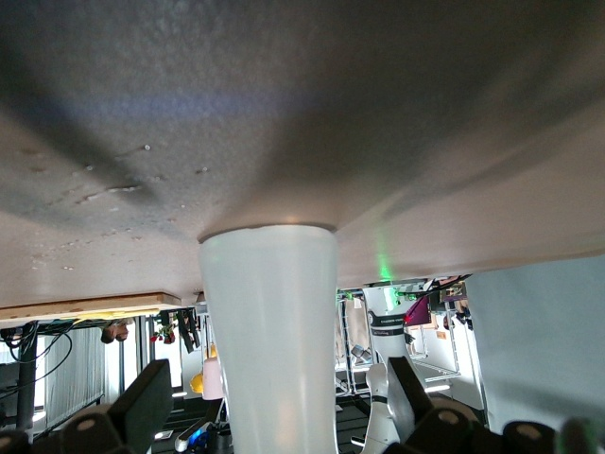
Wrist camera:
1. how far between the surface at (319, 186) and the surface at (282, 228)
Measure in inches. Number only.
2.0
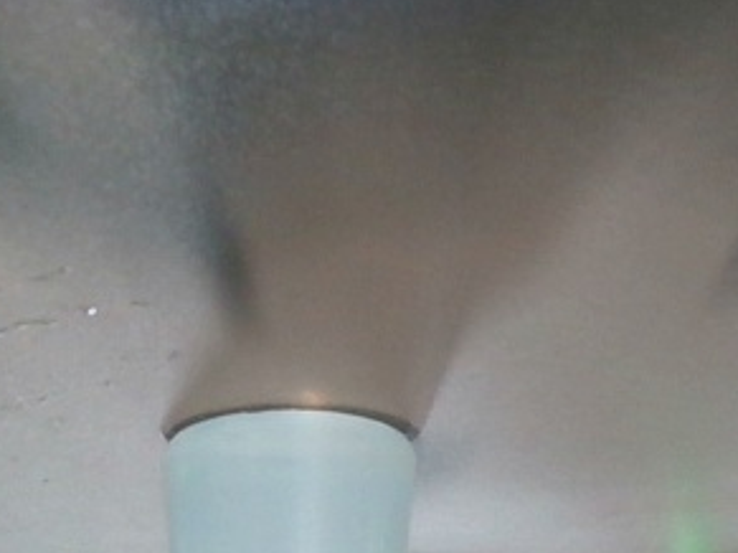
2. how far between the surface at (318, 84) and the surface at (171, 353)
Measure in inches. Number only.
4.1
